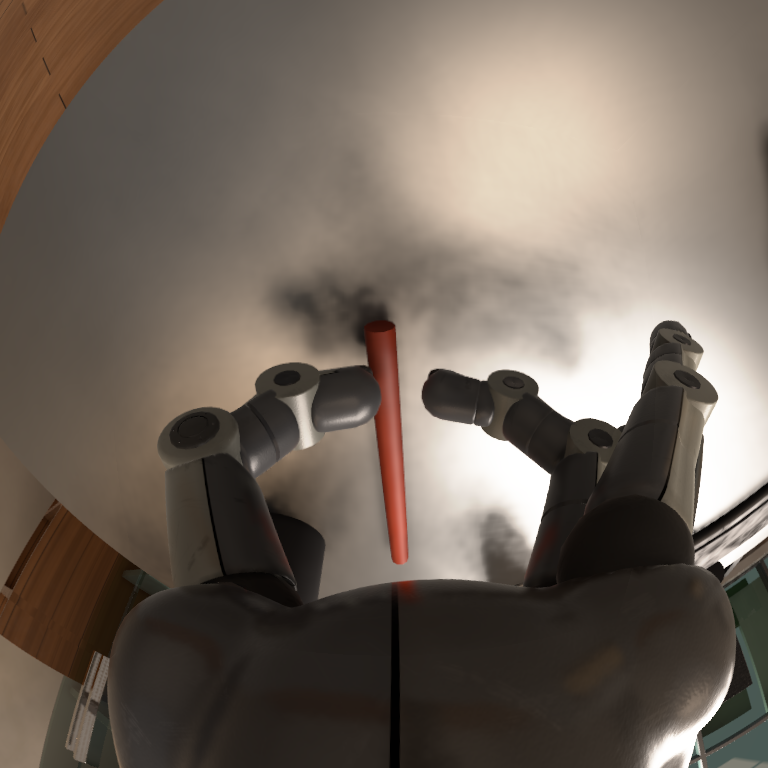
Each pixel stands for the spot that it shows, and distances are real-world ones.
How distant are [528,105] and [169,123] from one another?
0.155 m

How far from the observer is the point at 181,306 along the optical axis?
15.2 cm

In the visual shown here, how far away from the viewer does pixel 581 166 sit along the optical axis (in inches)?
4.43

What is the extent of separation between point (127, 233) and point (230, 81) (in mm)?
90

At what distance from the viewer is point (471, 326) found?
0.516 feet

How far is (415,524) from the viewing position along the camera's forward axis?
0.243m

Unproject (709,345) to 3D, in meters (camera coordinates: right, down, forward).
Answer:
(0.214, -0.025, 0.155)

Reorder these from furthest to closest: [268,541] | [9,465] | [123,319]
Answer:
[9,465]
[123,319]
[268,541]

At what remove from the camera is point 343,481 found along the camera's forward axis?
21.7 cm

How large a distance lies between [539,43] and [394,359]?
16.1cm

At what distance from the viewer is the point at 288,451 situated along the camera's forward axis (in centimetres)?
12.2

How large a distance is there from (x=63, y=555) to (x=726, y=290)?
159.8 centimetres

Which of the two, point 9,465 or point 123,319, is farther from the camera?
point 9,465

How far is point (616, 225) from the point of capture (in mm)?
125

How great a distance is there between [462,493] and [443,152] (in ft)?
0.657

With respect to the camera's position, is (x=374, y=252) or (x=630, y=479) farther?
(x=374, y=252)

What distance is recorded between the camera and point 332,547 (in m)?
0.265

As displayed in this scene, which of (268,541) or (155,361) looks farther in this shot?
(155,361)

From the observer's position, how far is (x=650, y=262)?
132 mm

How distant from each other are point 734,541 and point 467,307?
0.590 m

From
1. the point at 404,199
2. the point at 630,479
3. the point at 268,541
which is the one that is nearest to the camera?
the point at 630,479

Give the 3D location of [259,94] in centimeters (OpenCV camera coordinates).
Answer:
(-5.1, -11.9, 10.0)

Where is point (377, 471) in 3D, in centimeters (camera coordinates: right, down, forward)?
(-0.4, 5.5, 21.1)
